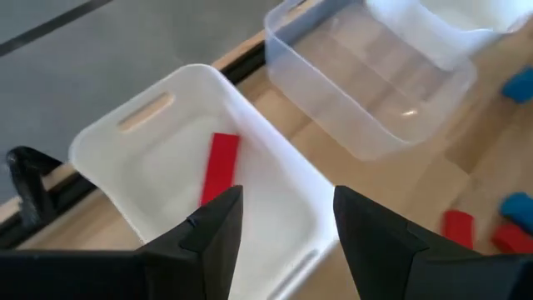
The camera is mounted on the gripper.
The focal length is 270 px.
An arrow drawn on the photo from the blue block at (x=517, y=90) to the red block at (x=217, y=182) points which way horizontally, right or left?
left
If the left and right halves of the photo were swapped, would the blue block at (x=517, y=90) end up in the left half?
yes
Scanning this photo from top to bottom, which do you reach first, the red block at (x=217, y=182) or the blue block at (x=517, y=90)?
the blue block
